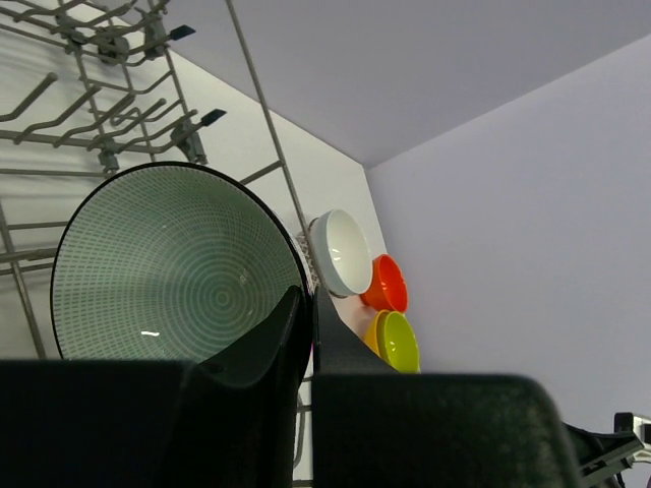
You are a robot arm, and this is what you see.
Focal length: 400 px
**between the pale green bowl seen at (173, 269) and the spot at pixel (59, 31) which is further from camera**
the spot at pixel (59, 31)

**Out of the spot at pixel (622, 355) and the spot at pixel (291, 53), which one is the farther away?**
the spot at pixel (622, 355)

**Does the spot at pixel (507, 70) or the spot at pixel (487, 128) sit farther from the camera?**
the spot at pixel (487, 128)

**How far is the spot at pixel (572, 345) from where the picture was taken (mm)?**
726 millimeters

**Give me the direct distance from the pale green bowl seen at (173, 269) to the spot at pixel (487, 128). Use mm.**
832 millimeters

